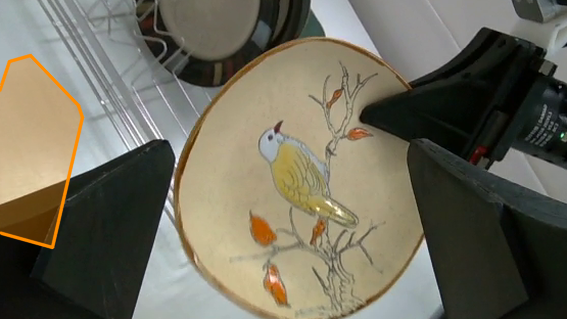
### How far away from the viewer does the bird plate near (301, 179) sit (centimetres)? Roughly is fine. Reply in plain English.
That's 29 centimetres.

